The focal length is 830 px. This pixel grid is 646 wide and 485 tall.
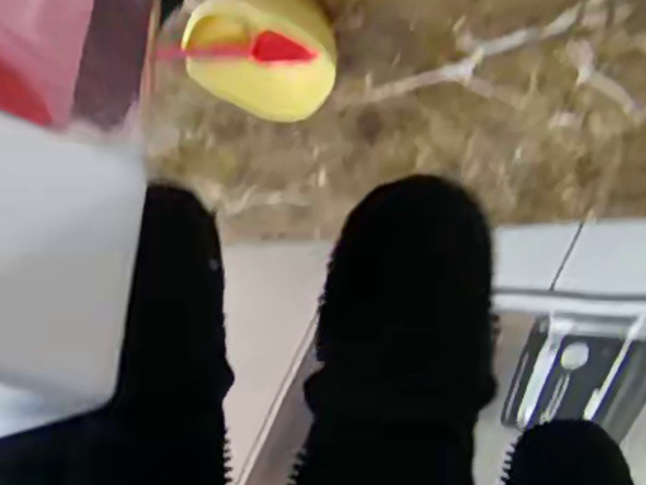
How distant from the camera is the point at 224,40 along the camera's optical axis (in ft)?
1.68

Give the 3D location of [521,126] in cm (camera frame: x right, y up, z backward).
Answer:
(11.3, 6.7, -57.0)

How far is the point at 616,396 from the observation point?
0.67 m

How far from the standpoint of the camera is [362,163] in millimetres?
664

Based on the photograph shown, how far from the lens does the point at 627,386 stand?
2.190 feet

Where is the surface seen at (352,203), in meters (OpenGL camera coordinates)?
(0.019, 0.030, -0.724)

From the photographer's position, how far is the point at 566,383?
69.3 cm

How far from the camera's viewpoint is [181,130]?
693 mm

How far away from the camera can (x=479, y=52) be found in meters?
0.52

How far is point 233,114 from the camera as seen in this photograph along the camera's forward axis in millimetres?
650

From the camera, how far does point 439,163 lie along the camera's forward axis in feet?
2.08
